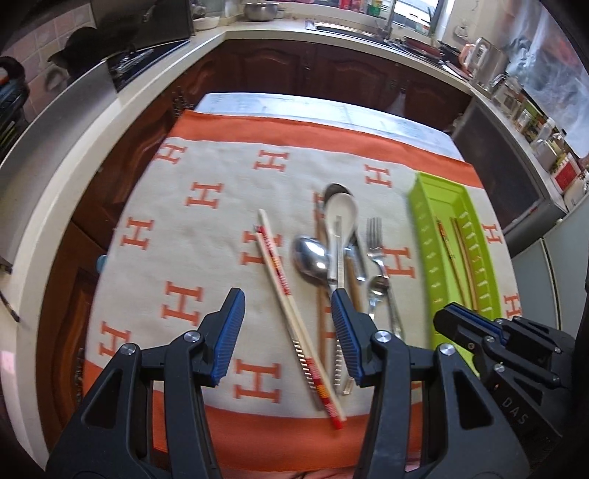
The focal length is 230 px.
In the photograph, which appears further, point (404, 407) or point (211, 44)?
point (211, 44)

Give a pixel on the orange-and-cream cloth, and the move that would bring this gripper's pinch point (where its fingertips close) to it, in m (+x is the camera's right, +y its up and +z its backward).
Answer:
[206, 236], offset (-0.097, 0.029, -0.126)

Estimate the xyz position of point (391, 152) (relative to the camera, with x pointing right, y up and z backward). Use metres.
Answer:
(0.190, 0.146, -0.370)

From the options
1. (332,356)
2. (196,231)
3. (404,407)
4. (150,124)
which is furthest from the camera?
(150,124)

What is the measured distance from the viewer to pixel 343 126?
0.407 metres

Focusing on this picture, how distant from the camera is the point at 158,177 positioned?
293 millimetres

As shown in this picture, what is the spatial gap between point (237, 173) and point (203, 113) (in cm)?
21.0

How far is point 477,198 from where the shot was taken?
34.7 centimetres

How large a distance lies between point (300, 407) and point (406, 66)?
40.69 inches

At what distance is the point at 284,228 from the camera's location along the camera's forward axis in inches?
10.69

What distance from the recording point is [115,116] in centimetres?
24.0

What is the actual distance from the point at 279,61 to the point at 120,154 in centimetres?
68.1

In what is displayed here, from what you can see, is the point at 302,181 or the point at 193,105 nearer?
the point at 302,181

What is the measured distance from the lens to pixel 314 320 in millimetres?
220

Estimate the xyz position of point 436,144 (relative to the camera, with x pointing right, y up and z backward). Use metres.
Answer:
(0.357, 0.212, -0.433)

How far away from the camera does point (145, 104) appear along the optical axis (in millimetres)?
305

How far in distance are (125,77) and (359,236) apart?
1.907 feet

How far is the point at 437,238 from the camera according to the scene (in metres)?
0.236
